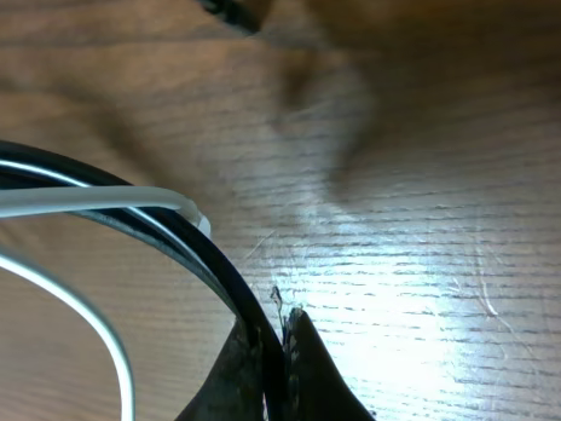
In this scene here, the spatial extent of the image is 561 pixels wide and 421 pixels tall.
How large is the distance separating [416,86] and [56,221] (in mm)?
159

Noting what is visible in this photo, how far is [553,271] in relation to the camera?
11.6 cm

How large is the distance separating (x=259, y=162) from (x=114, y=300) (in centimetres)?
10.1

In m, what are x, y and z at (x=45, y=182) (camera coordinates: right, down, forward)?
(-0.044, -0.005, 0.072)

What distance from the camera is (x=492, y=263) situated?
0.120m

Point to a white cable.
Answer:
(30, 207)

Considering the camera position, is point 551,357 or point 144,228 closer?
point 144,228

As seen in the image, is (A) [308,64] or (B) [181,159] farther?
(B) [181,159]

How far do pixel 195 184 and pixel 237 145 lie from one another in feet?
0.077

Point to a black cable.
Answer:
[188,229]

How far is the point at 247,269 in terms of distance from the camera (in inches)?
5.88

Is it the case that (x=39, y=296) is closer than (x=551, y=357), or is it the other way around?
(x=551, y=357)

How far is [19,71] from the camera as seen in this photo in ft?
0.501

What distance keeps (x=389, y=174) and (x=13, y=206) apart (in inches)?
3.84

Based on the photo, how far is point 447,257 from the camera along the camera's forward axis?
124 mm

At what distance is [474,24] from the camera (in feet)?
0.335

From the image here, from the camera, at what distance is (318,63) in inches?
4.61

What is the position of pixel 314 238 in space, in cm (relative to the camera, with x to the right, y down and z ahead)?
(1.2, 1.0, 13.6)

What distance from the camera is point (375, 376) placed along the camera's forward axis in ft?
0.483
